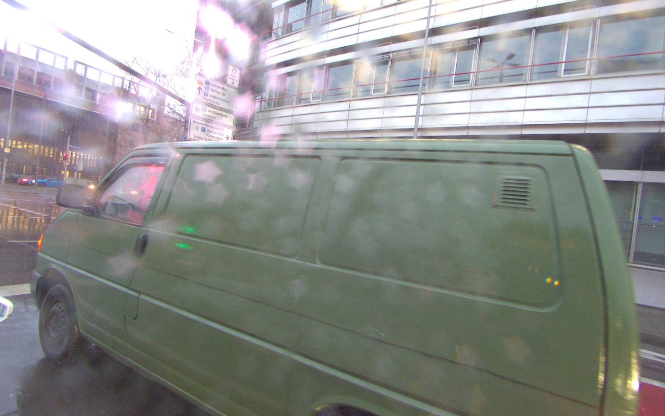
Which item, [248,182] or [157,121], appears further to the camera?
[157,121]

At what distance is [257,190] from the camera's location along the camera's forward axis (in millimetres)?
1851

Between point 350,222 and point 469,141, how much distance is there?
2.00 ft

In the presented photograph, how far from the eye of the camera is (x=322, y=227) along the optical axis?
66.3 inches

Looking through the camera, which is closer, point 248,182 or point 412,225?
point 412,225

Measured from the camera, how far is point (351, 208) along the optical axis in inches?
57.7

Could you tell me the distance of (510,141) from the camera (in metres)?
1.39

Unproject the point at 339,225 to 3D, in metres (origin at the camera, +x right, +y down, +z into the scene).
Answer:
(0.02, 0.04, 1.48)

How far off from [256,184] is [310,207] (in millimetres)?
459

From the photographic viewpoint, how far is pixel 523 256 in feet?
4.15

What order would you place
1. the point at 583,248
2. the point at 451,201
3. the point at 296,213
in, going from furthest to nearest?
the point at 296,213
the point at 451,201
the point at 583,248

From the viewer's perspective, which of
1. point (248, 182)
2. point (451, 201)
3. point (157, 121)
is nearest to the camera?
point (451, 201)

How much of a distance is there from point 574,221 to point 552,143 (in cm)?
38

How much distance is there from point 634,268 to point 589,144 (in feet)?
1.42

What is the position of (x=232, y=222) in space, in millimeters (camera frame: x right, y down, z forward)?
(-567, 28, 1912)

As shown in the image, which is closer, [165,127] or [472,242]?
[472,242]

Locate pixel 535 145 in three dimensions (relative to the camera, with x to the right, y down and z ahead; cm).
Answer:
(78, -27, 132)

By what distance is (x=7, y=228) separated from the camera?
32486 millimetres

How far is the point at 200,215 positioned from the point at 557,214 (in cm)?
184

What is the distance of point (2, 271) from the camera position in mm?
32271

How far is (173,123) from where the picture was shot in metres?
15.2

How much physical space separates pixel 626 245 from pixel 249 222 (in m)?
1.55

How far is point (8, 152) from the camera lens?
32315 mm
